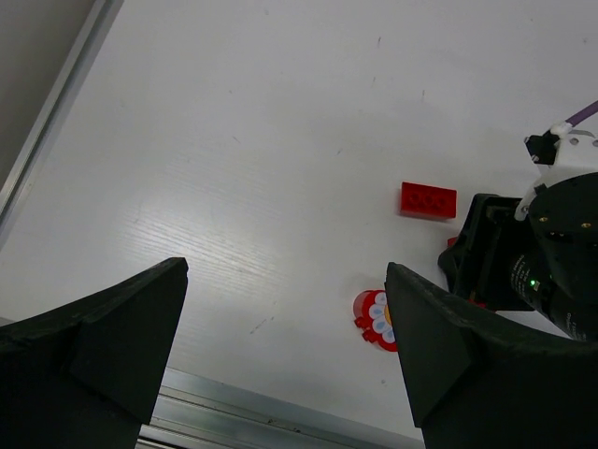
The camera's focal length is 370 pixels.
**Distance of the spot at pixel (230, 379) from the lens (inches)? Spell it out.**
fourteen inches

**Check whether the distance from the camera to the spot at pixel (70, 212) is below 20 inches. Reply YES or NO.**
YES

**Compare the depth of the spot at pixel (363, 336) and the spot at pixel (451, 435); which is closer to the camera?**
the spot at pixel (451, 435)

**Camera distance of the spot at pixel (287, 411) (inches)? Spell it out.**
fourteen inches

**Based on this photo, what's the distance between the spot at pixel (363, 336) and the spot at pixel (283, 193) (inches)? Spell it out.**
seven inches

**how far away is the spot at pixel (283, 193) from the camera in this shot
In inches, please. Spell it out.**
sixteen inches

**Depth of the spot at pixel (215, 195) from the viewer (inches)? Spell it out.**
fifteen inches

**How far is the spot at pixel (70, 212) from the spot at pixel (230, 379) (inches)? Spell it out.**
nine inches

